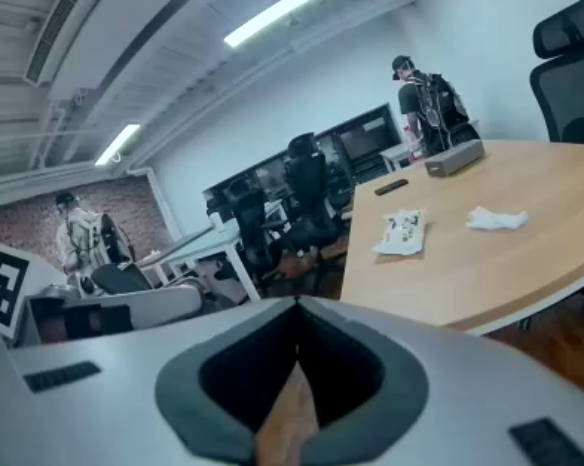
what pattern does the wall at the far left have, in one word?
brick
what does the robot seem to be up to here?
it looks like it's getting ready to pick up or tidy the items on the table.
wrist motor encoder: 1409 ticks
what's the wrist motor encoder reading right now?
1409 ticks
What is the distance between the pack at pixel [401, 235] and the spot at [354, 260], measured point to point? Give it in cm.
About 13 centimeters.
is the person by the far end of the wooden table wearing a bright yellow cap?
no, their cap is black.
